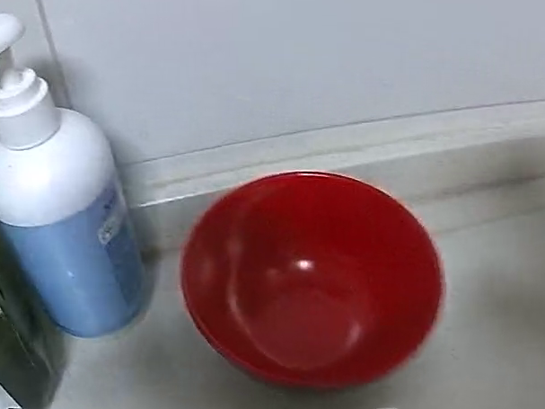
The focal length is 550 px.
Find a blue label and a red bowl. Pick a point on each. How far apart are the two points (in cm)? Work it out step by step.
Blue label: pixel (80, 262), depth ≈ 22.8 cm
Red bowl: pixel (309, 278), depth ≈ 28.3 cm
Difference in the image plane ≈ 10.7 cm
Depth difference = 28.3 - 22.8 = 5.5 cm
Straight-line distance = √(difference in the image plane² + depth difference²) = √(10.7² + 5.5²) = 12.0 cm
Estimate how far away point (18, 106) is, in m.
0.181
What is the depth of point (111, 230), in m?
0.230
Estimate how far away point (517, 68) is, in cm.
27.3
